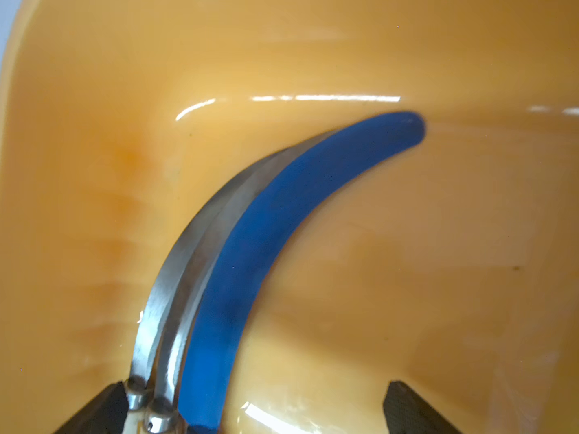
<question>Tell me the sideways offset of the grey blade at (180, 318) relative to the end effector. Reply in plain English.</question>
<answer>The lateral shift required before the jaws line up with the grey blade at (180, 318) is 4.1 cm to the left.</answer>
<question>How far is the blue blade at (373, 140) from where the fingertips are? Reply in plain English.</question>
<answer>Straight-line range from the fingertips to the blue blade at (373, 140): 10.0 cm.</answer>
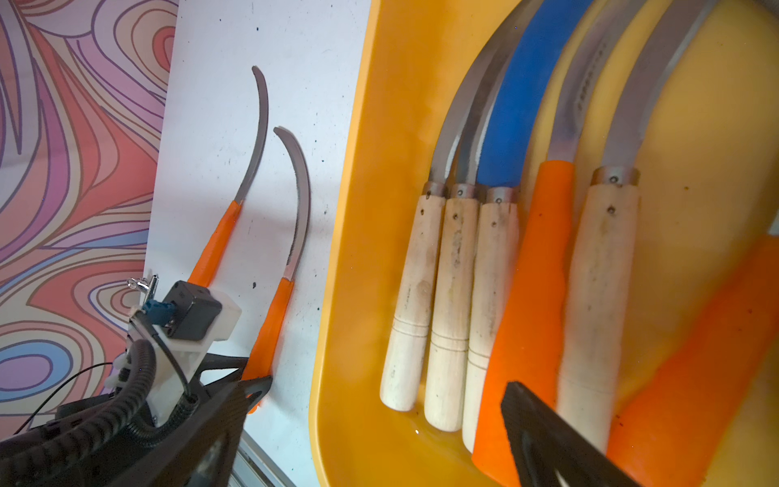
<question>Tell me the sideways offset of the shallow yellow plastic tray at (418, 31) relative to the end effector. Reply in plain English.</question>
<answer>The lateral shift required before the jaws line up with the shallow yellow plastic tray at (418, 31) is 2.4 cm to the right.</answer>
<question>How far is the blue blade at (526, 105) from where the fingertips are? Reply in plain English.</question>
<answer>Straight-line range from the fingertips to the blue blade at (526, 105): 16.5 cm.</answer>
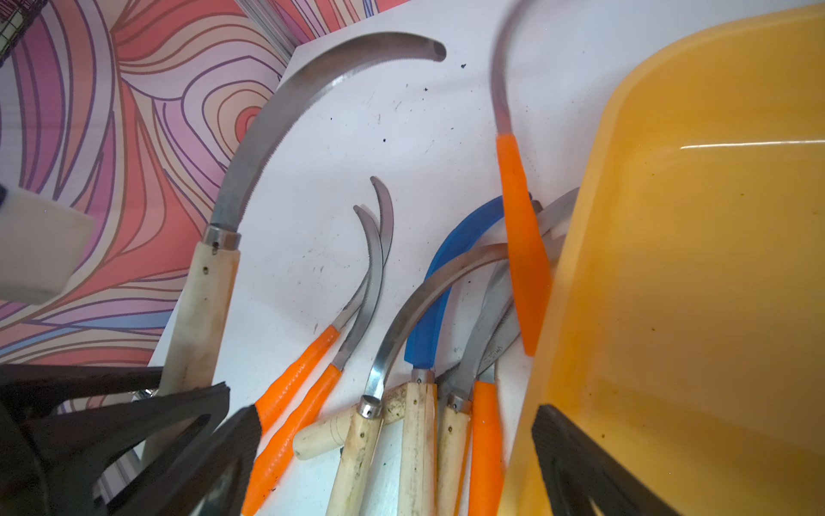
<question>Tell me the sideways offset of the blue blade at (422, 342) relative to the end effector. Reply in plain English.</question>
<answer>The lateral shift required before the jaws line up with the blue blade at (422, 342) is 1.6 cm to the right.</answer>
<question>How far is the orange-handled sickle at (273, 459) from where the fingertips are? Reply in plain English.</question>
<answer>Straight-line range from the fingertips to the orange-handled sickle at (273, 459): 24.3 cm.</answer>
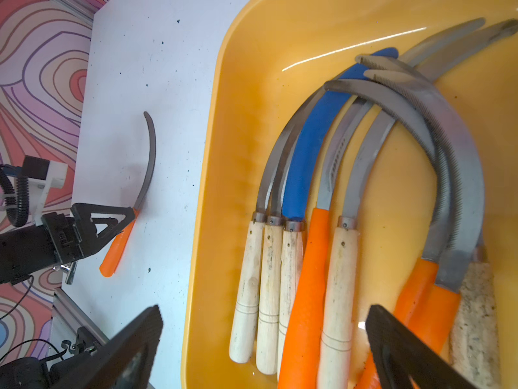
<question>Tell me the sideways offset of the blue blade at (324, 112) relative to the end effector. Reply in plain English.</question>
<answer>The lateral shift required before the jaws line up with the blue blade at (324, 112) is 5.3 cm to the right.</answer>
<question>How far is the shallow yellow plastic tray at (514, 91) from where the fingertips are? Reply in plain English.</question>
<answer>Straight-line range from the fingertips to the shallow yellow plastic tray at (514, 91): 20.6 cm.</answer>
